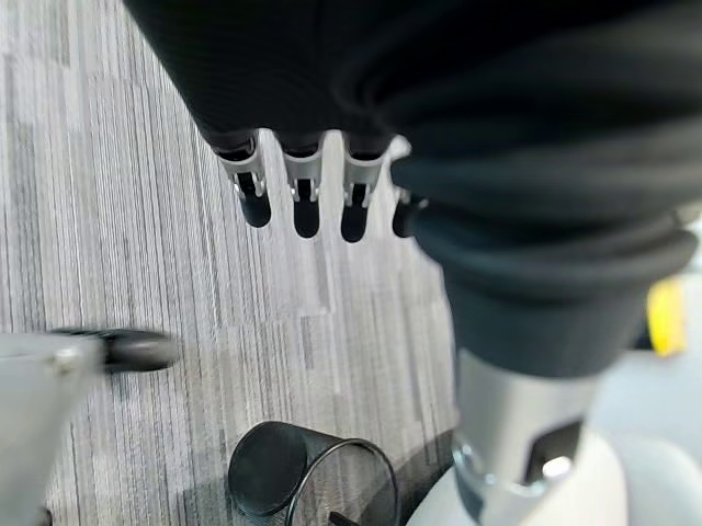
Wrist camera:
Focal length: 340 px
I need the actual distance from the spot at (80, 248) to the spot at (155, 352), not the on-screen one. 0.185m.
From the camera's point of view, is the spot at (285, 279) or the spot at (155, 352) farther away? The spot at (285, 279).
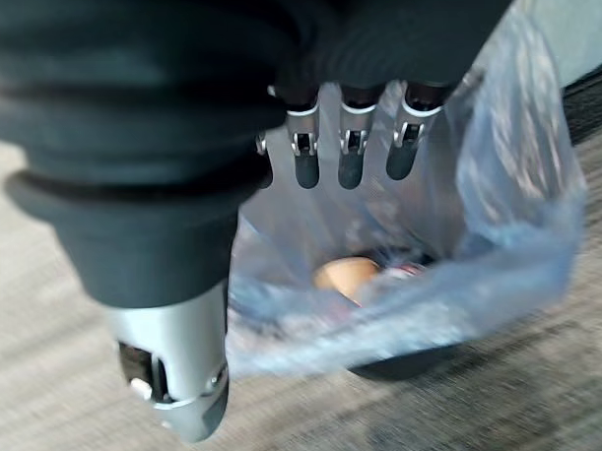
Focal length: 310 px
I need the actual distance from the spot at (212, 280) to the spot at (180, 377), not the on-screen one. 0.029m.
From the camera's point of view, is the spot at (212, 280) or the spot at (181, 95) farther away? The spot at (212, 280).
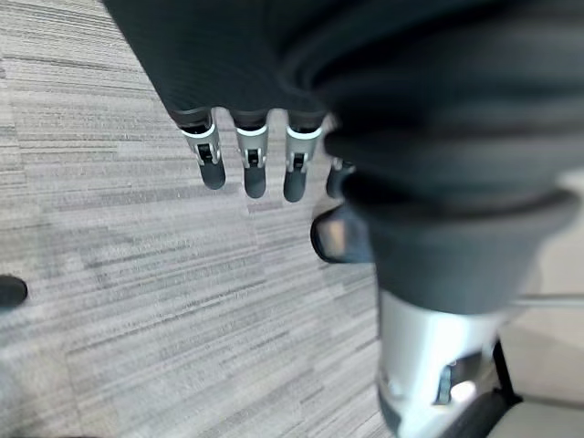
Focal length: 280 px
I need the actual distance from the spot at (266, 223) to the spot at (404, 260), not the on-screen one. 0.686m.
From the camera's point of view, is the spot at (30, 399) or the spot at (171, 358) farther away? The spot at (171, 358).
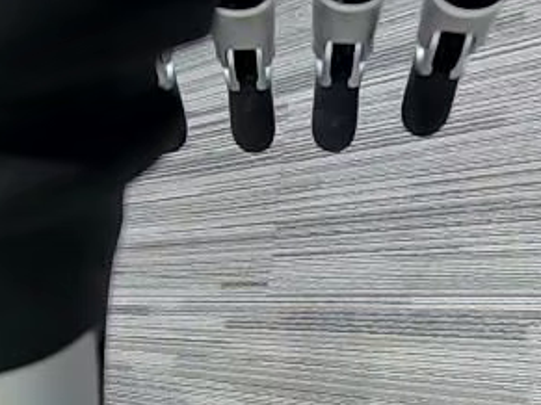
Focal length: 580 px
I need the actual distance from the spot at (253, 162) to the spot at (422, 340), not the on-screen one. 0.361m.
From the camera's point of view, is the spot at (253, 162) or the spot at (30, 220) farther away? The spot at (253, 162).
